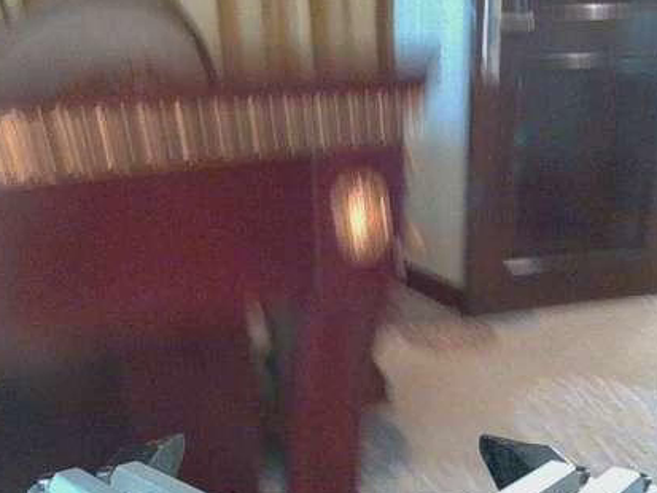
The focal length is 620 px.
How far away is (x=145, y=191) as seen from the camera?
0.377 metres

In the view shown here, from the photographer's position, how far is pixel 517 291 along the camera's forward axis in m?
2.011

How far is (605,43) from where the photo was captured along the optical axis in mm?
1841

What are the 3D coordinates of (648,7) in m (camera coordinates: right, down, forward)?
(0.898, -0.670, 1.840)

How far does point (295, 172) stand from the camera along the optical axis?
41.5 centimetres

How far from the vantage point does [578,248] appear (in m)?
2.014

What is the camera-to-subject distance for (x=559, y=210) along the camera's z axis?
196.3 centimetres

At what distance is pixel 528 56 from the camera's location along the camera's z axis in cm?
180.1

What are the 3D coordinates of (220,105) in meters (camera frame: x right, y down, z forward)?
(-0.064, -0.083, 0.374)

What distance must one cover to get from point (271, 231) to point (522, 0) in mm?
1591

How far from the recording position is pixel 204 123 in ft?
1.228

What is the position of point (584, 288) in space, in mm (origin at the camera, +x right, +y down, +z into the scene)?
(833, 140, 2050)

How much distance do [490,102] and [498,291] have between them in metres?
0.588

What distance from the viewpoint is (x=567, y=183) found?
194.3 cm

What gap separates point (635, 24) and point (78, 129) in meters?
1.889
